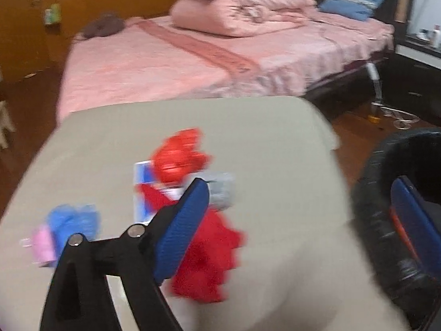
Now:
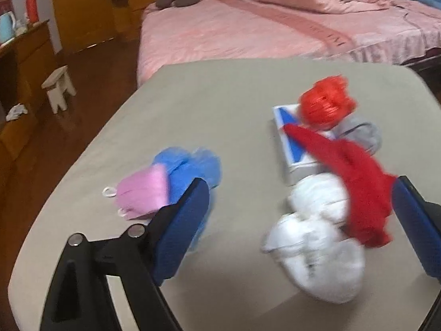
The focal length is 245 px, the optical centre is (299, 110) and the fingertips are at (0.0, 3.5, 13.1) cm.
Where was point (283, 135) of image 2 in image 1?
[135, 194]
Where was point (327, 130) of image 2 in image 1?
[174, 188]
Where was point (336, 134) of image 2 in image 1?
[182, 192]
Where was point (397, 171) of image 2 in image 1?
[247, 225]
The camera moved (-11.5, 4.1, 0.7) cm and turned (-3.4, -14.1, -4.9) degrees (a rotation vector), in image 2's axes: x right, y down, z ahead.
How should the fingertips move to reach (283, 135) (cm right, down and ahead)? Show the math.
Same point in image 1: (135, 194)
Lens distortion: too large to triangulate
Estimated depth ≈ 25.9 cm
Right of the camera = (x - centre x) × depth / focal length = (283 - 299) × 25.9 / 245 = -1.7 cm
Down from the camera = (y - centre y) × depth / focal length = (135 - 110) × 25.9 / 245 = 2.6 cm
From the fingertips = (right, down, depth) - fingertips = (-1.7, 2.6, 25.9) - (0.0, 3.5, 13.1) = (-1.7, -0.9, 12.8) cm
Would the fingertips close on that exact spot? no
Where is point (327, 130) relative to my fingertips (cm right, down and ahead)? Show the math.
Same point in image 1: (174, 188)
Lens distortion: too large to triangulate
Estimated depth ≈ 26.6 cm
Right of the camera = (x - centre x) × depth / focal length = (327 - 299) × 26.6 / 245 = 3.0 cm
Down from the camera = (y - centre y) × depth / focal length = (130 - 110) × 26.6 / 245 = 2.2 cm
From the fingertips = (right, down, depth) - fingertips = (3.0, 2.2, 26.6) - (0.0, 3.5, 13.1) = (3.0, -1.3, 13.5) cm
Would the fingertips close on that exact spot? no
